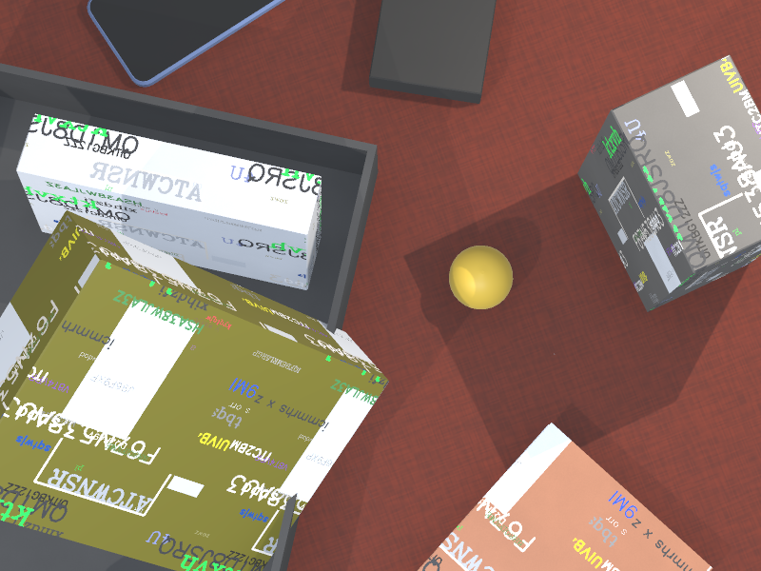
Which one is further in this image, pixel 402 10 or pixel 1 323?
pixel 402 10

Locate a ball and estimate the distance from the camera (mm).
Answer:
[480,277], 1009 mm

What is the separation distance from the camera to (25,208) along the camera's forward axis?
1054mm

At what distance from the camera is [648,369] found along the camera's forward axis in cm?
104.0

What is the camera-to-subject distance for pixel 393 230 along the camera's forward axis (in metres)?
1.054

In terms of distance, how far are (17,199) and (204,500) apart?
0.836 feet

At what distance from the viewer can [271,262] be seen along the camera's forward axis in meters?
1.004

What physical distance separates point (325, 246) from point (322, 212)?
22 mm

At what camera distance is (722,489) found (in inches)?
40.50

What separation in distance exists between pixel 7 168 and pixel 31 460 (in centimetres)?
26.5

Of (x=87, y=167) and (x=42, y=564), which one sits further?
(x=42, y=564)

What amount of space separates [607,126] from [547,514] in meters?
0.245

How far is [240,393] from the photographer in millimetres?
902

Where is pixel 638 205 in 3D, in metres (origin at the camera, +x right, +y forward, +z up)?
(0.146, 0.936, 0.045)

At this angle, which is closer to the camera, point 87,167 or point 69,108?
point 87,167

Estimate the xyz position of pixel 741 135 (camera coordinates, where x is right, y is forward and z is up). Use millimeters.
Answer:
(196, 896, 81)

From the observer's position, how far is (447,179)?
41.68 inches

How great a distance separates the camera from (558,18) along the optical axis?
1074 millimetres
